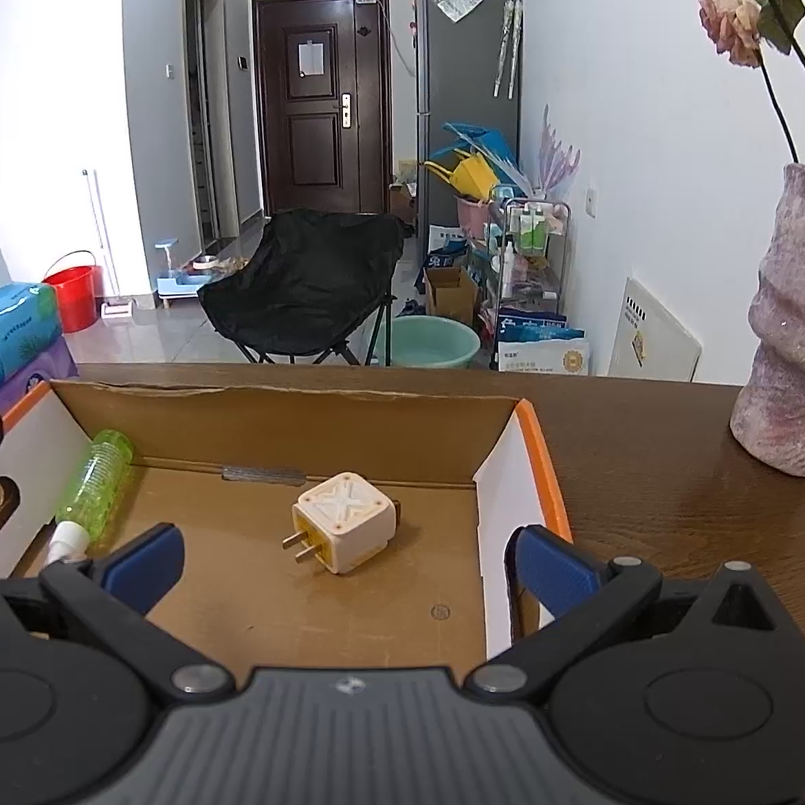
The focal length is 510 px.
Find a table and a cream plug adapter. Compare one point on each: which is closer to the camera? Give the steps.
Table: at (660, 462), depth ≈ 34.0 cm
Cream plug adapter: at (344, 520), depth ≈ 26.2 cm
Comparison: 26.2 < 34.0
Closer to the camera: cream plug adapter
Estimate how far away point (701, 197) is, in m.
0.814
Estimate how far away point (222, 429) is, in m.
0.326
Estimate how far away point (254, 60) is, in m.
3.656
